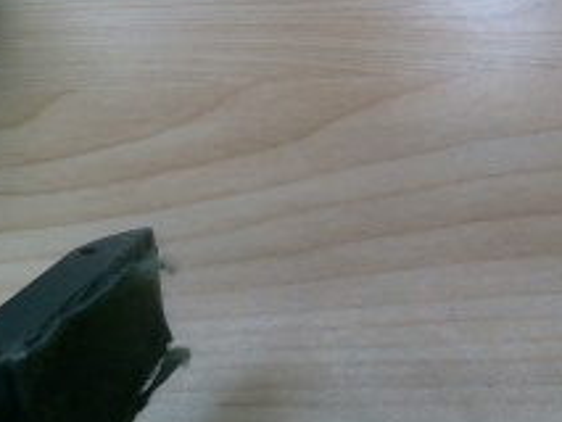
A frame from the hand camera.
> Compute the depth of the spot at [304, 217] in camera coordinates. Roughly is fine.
Around 13 cm.
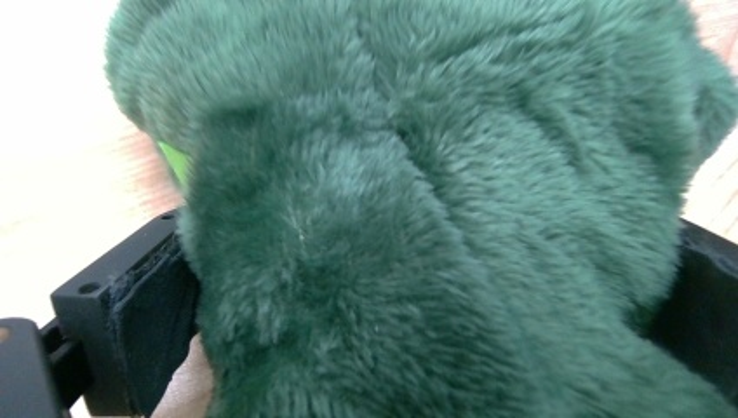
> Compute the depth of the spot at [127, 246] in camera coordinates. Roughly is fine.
Around 7 cm.
